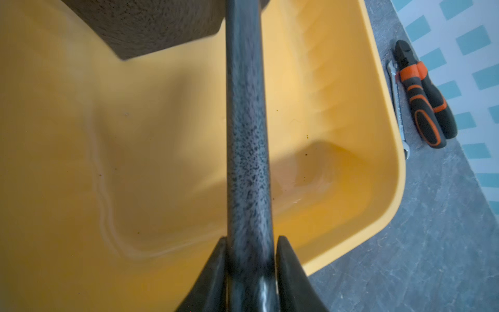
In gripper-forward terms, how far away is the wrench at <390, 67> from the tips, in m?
0.224 meters
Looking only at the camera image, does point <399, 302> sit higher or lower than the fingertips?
Lower
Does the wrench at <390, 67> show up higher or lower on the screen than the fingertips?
Higher
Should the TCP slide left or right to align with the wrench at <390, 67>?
Right
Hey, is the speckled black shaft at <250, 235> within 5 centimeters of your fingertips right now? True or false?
True
